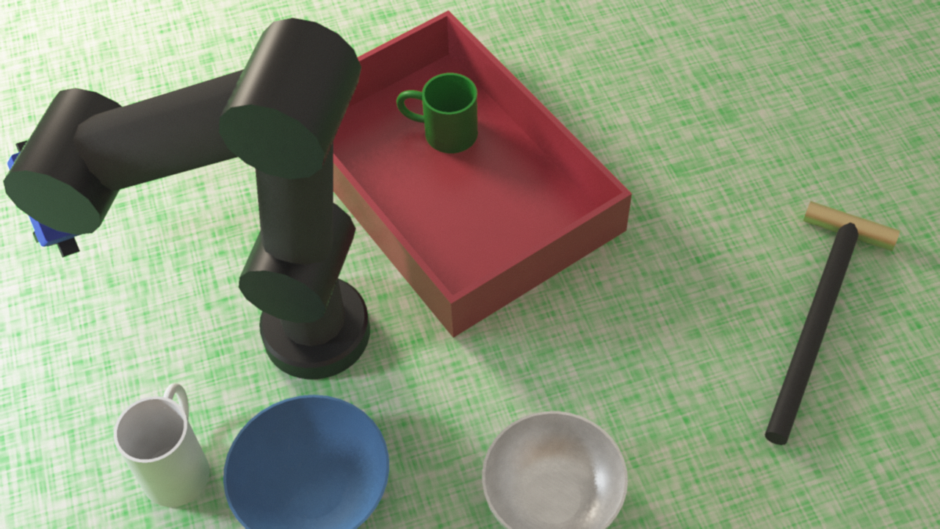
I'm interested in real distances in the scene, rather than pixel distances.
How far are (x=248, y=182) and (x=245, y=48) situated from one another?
238 millimetres

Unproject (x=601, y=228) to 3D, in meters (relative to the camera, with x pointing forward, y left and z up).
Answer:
(1.424, -0.156, 0.043)

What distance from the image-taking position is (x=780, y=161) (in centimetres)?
152.7

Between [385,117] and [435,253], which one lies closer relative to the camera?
[435,253]

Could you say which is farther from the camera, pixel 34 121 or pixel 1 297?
pixel 34 121

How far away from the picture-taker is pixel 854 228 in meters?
1.435

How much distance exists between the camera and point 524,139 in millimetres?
1552

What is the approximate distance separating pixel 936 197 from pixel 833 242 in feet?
0.535

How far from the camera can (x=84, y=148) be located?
109.3cm

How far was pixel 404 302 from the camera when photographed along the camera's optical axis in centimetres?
142.0

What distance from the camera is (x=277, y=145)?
1.022 metres

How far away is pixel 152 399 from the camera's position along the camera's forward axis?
122.8cm

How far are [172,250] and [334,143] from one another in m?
0.250

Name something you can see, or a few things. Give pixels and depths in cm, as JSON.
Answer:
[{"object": "mug", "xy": [156, 438], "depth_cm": 129.2}]

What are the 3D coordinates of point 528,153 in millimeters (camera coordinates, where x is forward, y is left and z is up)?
(1539, -75, 142)

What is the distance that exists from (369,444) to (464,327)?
18.9cm

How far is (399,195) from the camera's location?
150.6 cm

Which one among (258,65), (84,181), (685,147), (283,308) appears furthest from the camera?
(685,147)
